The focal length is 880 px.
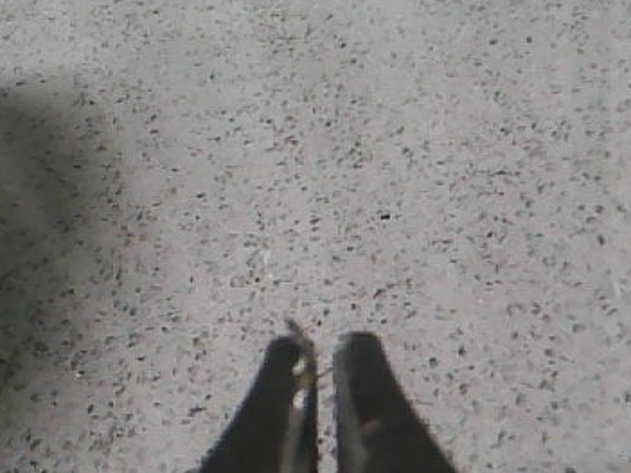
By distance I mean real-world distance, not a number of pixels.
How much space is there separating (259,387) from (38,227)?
19.9 centimetres

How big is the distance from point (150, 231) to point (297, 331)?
6.3 cm

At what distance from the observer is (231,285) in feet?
0.810

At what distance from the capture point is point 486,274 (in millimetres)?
231

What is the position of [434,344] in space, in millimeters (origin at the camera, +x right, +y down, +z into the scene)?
(29, 26, 221)

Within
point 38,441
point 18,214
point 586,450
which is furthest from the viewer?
point 18,214

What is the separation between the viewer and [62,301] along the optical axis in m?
0.257

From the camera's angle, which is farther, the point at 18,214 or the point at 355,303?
the point at 18,214

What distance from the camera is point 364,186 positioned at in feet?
0.853

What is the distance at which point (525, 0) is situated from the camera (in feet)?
0.982

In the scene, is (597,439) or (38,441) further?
(38,441)

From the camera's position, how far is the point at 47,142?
0.306 m

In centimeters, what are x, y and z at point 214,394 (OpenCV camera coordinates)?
(-2.5, 3.9, 22.5)

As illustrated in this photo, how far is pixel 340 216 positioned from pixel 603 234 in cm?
7.2

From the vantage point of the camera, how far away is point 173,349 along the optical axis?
237 millimetres

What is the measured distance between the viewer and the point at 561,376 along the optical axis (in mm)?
208

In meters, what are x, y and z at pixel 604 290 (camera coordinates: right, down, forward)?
(0.071, 0.013, 0.220)

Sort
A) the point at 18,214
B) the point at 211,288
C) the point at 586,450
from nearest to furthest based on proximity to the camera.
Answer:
the point at 586,450 → the point at 211,288 → the point at 18,214

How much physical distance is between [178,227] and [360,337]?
0.161 m

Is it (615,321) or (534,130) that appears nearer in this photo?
(615,321)

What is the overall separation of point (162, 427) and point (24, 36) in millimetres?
201

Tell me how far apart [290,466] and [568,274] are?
157mm

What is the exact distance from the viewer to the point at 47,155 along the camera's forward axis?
0.301 metres
